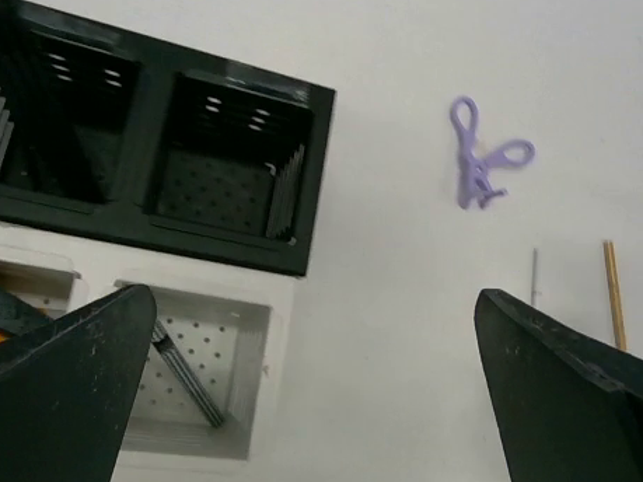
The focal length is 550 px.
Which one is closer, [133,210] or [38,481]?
[38,481]

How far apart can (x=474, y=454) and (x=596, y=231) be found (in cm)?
23.0

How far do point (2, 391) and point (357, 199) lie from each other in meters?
0.361

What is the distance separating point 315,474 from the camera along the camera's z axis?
39.2 centimetres

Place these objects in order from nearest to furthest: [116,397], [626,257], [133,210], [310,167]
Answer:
[116,397] < [133,210] < [310,167] < [626,257]

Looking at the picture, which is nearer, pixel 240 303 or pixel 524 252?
pixel 240 303

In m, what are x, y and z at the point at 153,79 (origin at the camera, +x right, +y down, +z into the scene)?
(-0.083, -0.080, 0.272)

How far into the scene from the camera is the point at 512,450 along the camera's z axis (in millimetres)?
121

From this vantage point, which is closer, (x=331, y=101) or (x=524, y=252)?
(x=331, y=101)

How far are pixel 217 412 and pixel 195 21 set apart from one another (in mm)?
287

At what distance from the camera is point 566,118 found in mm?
504

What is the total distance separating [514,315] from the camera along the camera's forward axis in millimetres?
120

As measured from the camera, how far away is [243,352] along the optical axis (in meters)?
0.328

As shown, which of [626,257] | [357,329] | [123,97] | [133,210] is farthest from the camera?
[626,257]

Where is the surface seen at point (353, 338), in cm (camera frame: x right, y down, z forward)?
(2.5, 7.3, 41.5)

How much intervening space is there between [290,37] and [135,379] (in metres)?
0.359

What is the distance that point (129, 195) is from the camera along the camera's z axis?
10.26 inches

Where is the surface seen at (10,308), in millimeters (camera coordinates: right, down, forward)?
(-144, 31, 255)

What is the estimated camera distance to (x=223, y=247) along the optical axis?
270mm

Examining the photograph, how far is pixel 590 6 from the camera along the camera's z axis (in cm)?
53.6

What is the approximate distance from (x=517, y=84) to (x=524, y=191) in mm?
100

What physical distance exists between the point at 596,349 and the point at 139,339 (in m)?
0.106

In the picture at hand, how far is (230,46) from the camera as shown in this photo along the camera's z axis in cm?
42.2
